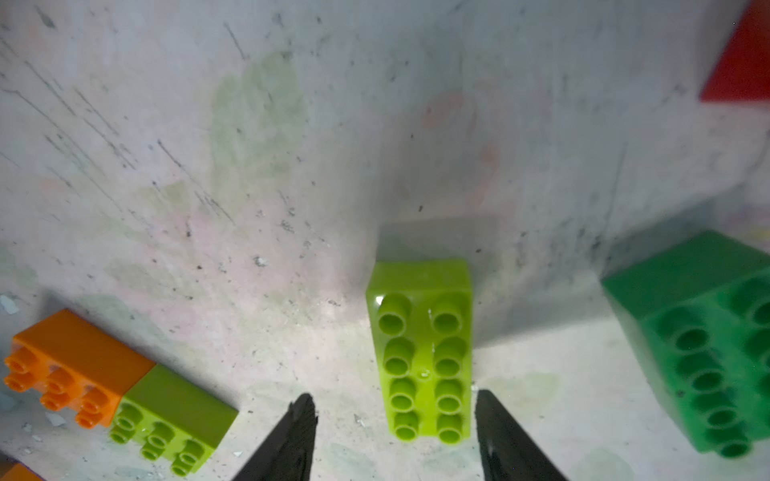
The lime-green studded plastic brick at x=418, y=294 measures 3.1cm across.
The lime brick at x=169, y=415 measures 4.7cm across.
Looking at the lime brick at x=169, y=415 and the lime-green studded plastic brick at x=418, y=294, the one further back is the lime brick.
